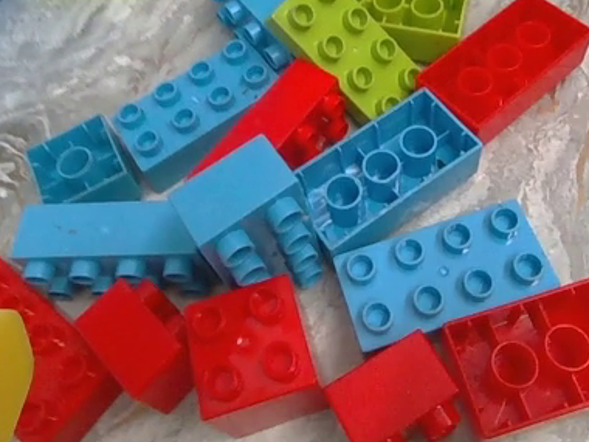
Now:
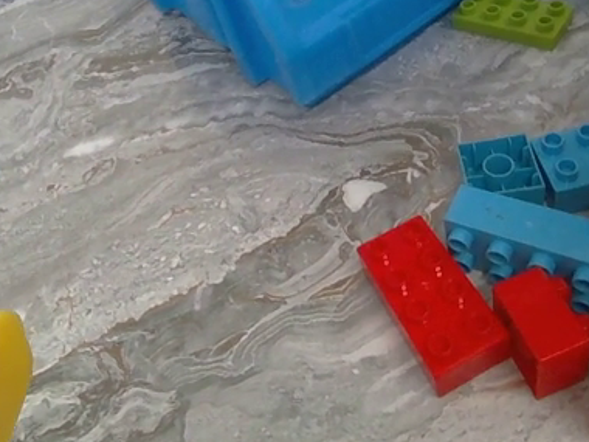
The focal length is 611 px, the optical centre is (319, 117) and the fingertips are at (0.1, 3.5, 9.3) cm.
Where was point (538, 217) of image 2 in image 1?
[113, 218]
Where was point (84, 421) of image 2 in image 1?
out of view
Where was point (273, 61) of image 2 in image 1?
out of view
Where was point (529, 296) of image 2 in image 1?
[112, 320]
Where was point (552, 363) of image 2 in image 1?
[151, 384]
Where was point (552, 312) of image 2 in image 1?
[140, 327]
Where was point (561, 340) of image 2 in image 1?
[151, 359]
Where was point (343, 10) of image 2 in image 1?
out of view
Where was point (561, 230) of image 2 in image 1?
[138, 225]
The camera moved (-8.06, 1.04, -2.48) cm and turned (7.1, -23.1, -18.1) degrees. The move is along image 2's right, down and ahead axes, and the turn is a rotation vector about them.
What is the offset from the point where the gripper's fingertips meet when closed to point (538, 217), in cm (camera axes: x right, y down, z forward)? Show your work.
Match in image 1: (113, 218)
Lens distortion: small
Without the rotation = (113, 218) rotated by (-7.1, 23.1, 18.1) degrees = (329, 260)
Disparity in x = 329 - 538 = -209 px
Pixels from centre = 329 - 319 = 10 px
Depth = (focal length * move right - pixels from centre * move ahead) / disparity = (611 * (-8.06) - 10 * (-2.48)) / (-209) = (-4924.66 - (-24.8)) / (-209) = -4899.86 / (-209) = 23.4 cm
Right of the camera = (x - centre x) * depth / focal length = (538 - 319) * 23.4 / 611 = 8.4 cm
Down from the camera = (y - centre y) * depth / focal length = (217 - 117) * 23.4 / 611 = 3.8 cm
Offset = (right, down, depth) - fingertips = (8.4, 3.8, 23.4) - (0.1, 3.5, 9.3) = (8.3, 0.3, 14.1) cm
Between the fingers? no
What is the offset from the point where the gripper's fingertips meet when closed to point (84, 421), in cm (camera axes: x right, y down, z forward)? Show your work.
Match in image 1: out of view, so can't triangulate
Estimated depth ≈ 24.9 cm
Right of the camera ≈ -9.7 cm
Down from the camera ≈ 12.5 cm
Offset = (right, down, depth) - fingertips = (-9.7, 12.5, 24.9) - (0.1, 3.5, 9.3) = (-9.8, 9.0, 15.6) cm
Between the fingers? no
